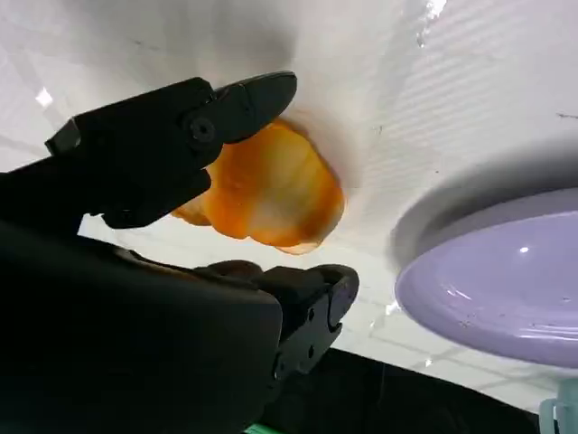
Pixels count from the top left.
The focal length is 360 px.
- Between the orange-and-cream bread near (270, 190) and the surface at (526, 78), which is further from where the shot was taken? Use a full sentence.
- Out of the surface at (526, 78) and the orange-and-cream bread near (270, 190), the one further from the camera is the orange-and-cream bread near (270, 190).
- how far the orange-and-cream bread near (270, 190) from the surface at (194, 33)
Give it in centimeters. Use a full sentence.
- The straight-line distance between the orange-and-cream bread near (270, 190) and the surface at (194, 33) is 7.0 cm.
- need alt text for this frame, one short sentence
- A black gripper reaches around an orange-and-cream piece of bread beside a purple dish on a white surface.
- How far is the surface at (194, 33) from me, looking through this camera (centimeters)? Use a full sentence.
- In camera coordinates, the surface at (194, 33) has a depth of 13.9 cm.
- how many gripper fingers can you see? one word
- Two
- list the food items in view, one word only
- Bread
